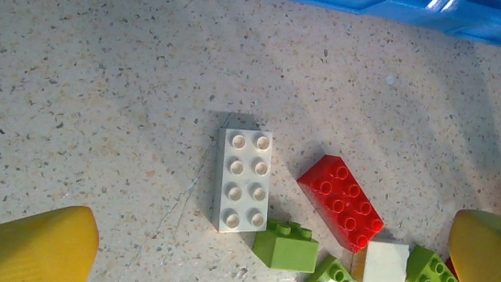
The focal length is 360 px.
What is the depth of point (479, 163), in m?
0.326
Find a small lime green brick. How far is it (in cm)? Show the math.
Position in the image: (286, 246)
Edges: (254, 241), (318, 250)
Apparent size = sqrt((318 - 254)**2 + (250 - 241)**2) = 65 px
True size ~ 4.2 cm
Distance from the camera = focal length * true size / apparent size = 360 * 4.2 / 65 = 23.3 cm
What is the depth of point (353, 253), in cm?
26.8
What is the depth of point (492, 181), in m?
0.330
